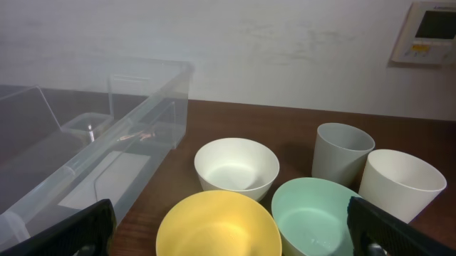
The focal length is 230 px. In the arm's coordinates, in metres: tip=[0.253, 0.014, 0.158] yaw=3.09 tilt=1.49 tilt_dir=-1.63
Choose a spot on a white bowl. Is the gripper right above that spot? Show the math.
White bowl: at (236, 163)
Spot straight below the gripper: below the image
Gap right in the image ≈ 0.026 m
Gap up in the image ≈ 0.238 m
Image right, in the arm's axes = (cos(yaw), sin(yaw)) = (cos(3.09), sin(3.09)) = (-0.999, 0.052)
Image up, in the arm's axes = (-sin(yaw), cos(yaw)) = (-0.052, -0.999)
Move = gap right * image right + gap up * image up = 0.026 * (-0.999, 0.052) + 0.238 * (-0.052, -0.999) = (-0.038, -0.236) m
Target = tip + move = (0.253, 0.014) + (-0.038, -0.236) = (0.215, -0.222) m
Distance to move = sqrt((-0.038)^2 + (-0.236)^2) = 0.239 m
Lined up (within 0.02 m)? 0.239 >= 0.02, so no
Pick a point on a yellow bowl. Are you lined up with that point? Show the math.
Yellow bowl: at (217, 224)
Spot straight below the gripper: below the image
Gap right in the image ≈ -0.002 m
Gap up in the image ≈ 0.121 m
Image right, in the arm's axes = (cos(yaw), sin(yaw)) = (cos(3.09), sin(3.09)) = (-0.999, 0.052)
Image up, in the arm's axes = (-sin(yaw), cos(yaw)) = (-0.052, -0.999)
Move = gap right * image right + gap up * image up = -0.002 * (-0.999, 0.052) + 0.121 * (-0.052, -0.999) = (-0.004, -0.121) m
Target = tip + move = (0.253, 0.014) + (-0.004, -0.121) = (0.249, -0.107) m
Distance to move = sqrt((-0.004)^2 + (-0.121)^2) = 0.121 m
Lined up (within 0.02 m)? 0.121 >= 0.02, so no
